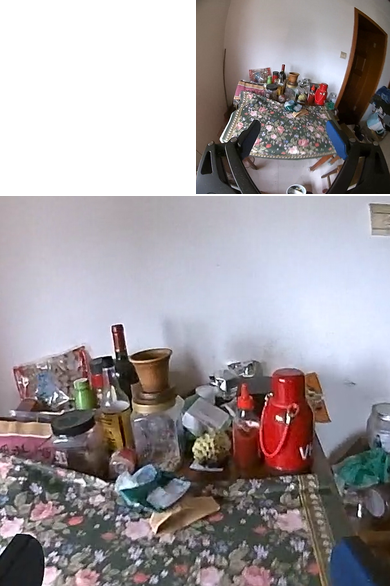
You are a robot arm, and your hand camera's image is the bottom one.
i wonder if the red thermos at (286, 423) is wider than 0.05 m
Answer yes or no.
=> yes
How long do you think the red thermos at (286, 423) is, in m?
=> Around 0.202 m long.
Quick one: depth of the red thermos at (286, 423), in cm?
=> Approximately 70.4 cm.
